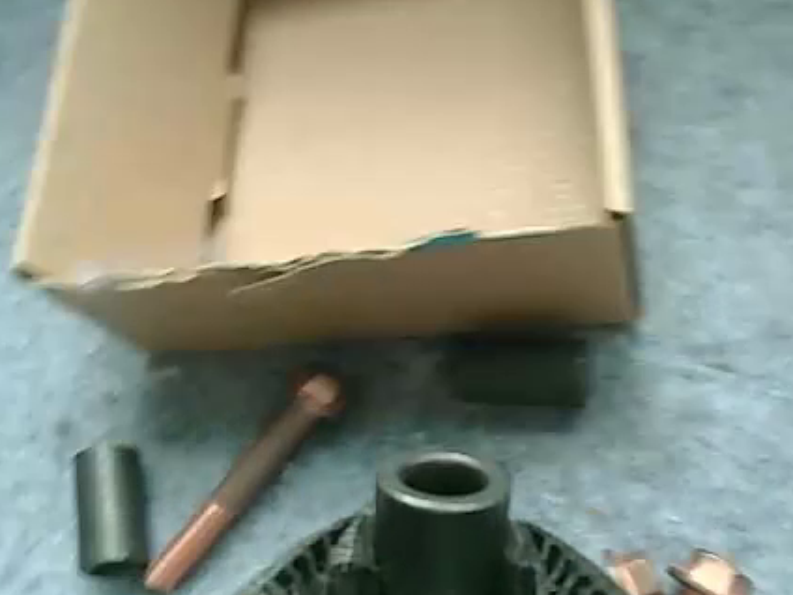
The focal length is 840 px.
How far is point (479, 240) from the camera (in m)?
0.188
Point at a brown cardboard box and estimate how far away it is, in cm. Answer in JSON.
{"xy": [318, 135], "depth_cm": 27.2}
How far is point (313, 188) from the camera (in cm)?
26.5
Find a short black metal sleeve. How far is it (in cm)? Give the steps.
Pixel: (111, 481)
Opposite edges: (108, 444), (113, 573)
Size in the image = √((113 - 108)² + (573 - 444)²) = 129 px
Real size ≈ 3.5 cm
Depth = focal length · real size / size in the image = 840 · 3.5 / 129 = 22.8 cm
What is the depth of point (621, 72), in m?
0.258
